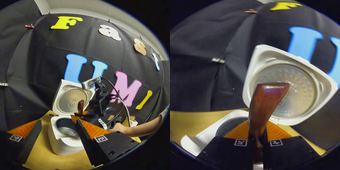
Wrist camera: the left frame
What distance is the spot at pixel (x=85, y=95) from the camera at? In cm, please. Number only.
47.9
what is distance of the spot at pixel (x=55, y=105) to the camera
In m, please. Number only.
0.392
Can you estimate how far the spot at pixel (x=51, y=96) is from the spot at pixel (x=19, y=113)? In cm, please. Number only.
42.4
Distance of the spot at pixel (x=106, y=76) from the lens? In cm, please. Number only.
60.9
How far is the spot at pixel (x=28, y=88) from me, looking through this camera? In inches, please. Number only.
21.5
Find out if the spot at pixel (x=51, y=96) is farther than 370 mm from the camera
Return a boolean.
true
